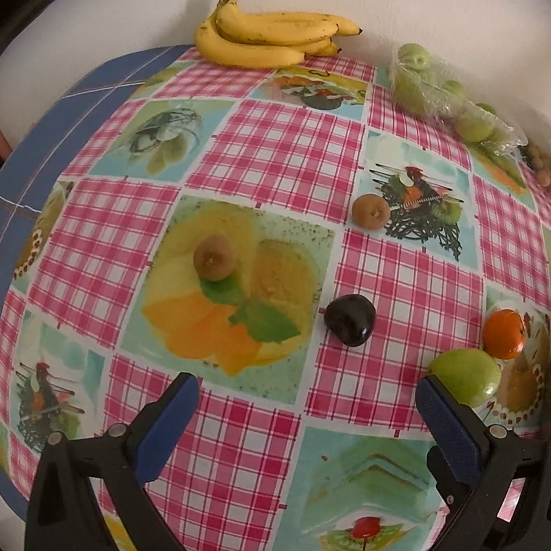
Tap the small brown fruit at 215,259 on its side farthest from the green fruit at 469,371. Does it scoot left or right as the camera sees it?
right

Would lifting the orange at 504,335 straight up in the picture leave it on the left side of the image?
no

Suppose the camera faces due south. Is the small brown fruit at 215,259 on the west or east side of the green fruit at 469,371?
east

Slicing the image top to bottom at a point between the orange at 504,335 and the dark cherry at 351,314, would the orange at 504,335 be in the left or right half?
right

